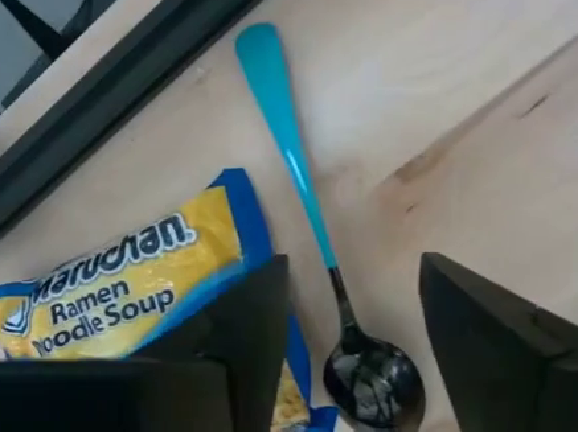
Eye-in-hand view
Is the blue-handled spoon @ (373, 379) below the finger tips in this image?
yes
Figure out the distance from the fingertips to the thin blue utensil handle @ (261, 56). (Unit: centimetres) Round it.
11 cm
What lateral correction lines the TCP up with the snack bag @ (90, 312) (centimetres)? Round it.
10 cm to the left
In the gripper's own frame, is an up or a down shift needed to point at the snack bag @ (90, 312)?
down
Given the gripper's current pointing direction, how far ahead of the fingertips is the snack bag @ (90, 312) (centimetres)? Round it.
5 cm
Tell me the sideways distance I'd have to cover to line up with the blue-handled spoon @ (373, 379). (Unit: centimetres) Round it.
1 cm to the right
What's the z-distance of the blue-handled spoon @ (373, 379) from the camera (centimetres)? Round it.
17 cm
